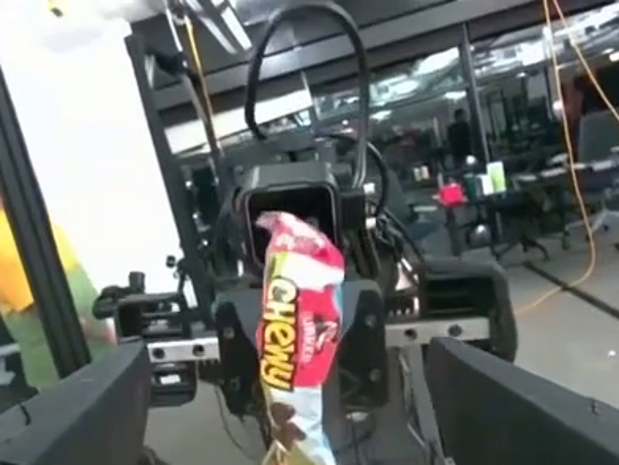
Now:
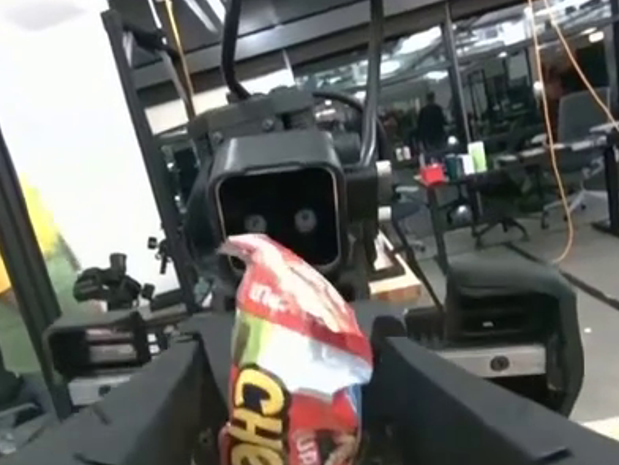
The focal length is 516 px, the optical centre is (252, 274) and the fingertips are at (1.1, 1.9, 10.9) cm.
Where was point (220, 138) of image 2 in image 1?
[242, 169]
